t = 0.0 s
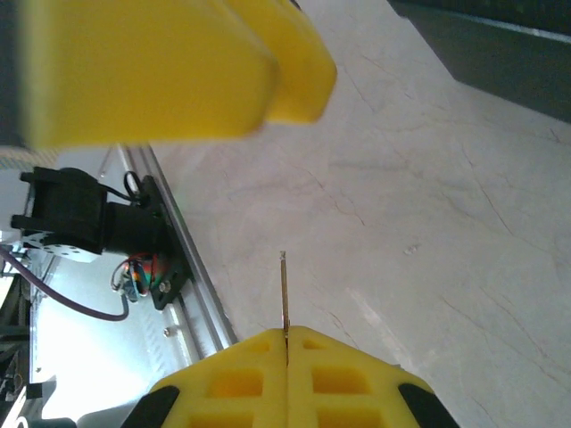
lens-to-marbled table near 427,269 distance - 20.5 centimeters.
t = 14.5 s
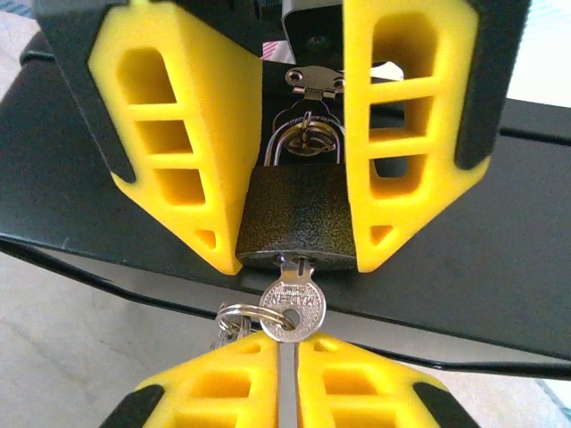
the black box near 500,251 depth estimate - 10.6 centimeters.
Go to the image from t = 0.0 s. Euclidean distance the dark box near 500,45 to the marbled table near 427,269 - 12.0 centimeters.
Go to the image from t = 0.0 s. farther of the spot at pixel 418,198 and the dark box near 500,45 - The spot at pixel 418,198.
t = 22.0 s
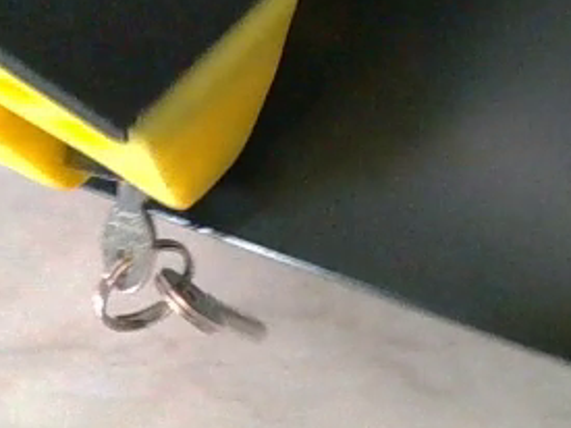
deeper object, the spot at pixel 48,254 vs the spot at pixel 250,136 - The spot at pixel 48,254.
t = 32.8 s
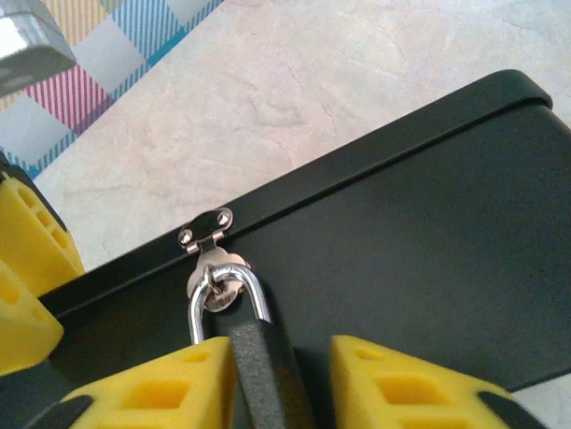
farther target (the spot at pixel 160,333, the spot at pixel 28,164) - The spot at pixel 28,164.
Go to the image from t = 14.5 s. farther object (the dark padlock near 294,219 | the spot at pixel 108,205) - The spot at pixel 108,205.
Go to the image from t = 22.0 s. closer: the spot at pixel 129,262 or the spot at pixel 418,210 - The spot at pixel 418,210.
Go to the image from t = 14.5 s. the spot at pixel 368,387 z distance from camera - 7.0 centimeters.
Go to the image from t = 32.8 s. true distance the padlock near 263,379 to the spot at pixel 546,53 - 38.3 centimeters.
